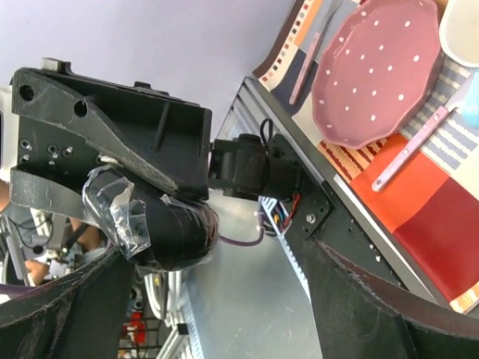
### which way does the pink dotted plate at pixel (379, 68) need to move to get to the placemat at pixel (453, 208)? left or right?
right

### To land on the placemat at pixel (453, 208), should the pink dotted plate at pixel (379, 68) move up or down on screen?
down

